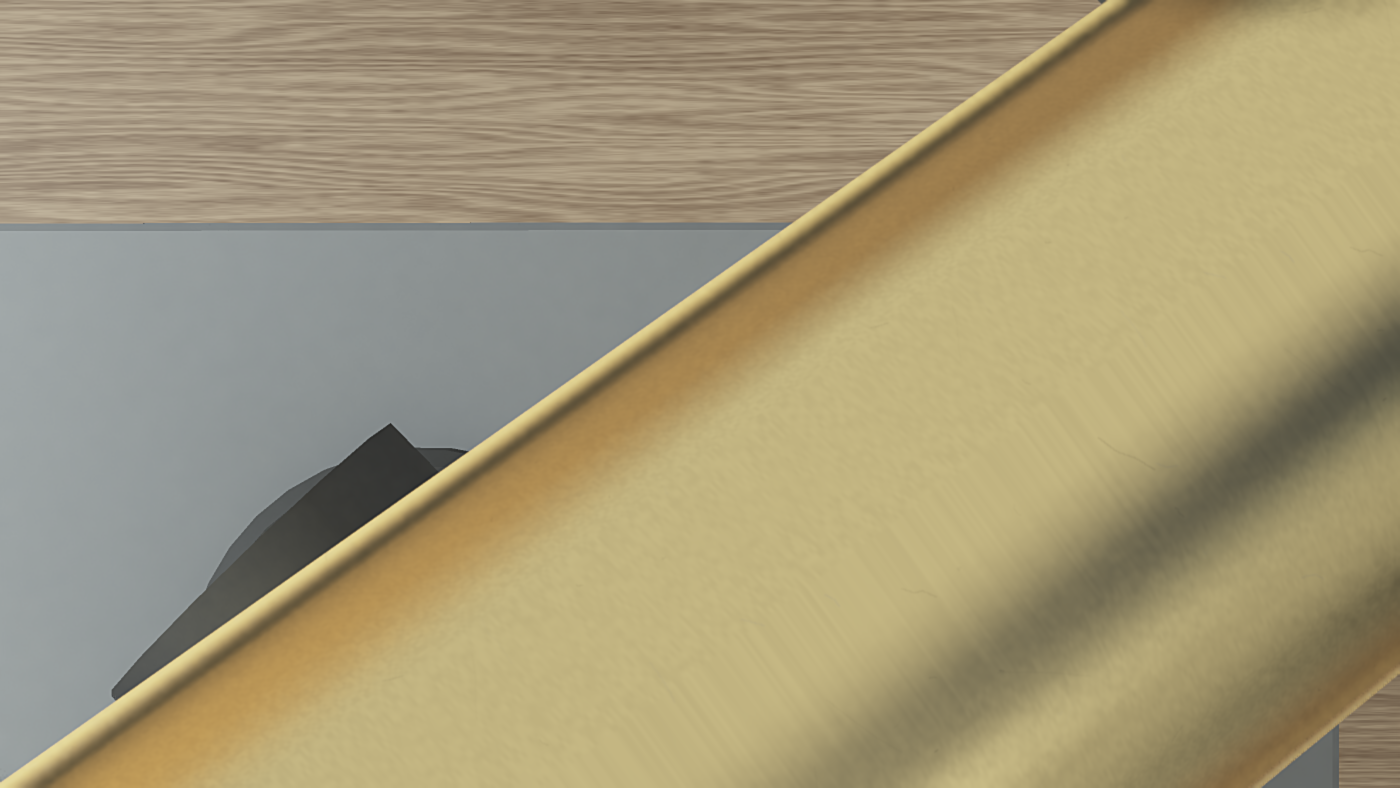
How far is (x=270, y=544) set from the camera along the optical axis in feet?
2.656

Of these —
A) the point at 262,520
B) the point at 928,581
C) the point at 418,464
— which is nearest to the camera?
the point at 928,581

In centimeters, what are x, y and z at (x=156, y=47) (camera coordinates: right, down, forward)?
(-25.0, -16.0, 174.9)

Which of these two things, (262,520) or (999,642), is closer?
(999,642)

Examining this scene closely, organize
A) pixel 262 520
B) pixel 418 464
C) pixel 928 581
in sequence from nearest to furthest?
pixel 928 581, pixel 418 464, pixel 262 520

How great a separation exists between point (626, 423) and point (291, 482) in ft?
2.099

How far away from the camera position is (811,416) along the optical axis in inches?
12.47

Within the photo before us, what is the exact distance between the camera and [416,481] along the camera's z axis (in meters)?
0.835

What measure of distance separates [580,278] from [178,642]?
182 millimetres

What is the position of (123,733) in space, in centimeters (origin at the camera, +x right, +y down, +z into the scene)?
(-4.7, 2.8, 31.0)

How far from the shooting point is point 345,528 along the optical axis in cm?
81.6

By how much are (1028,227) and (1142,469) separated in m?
0.024

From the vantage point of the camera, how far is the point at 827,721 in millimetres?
306

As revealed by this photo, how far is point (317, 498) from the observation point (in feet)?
2.677

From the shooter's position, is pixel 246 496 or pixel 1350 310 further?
pixel 246 496

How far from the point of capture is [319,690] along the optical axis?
0.306m

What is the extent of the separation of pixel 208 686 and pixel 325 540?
1.657 feet

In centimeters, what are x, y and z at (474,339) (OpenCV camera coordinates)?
(-5.7, -1.4, 95.4)

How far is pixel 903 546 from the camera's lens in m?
0.311

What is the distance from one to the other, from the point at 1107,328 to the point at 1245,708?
0.035 metres

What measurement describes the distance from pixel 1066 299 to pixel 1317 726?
47mm

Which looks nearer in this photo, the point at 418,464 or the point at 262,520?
the point at 418,464

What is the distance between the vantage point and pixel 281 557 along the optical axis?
0.810 metres
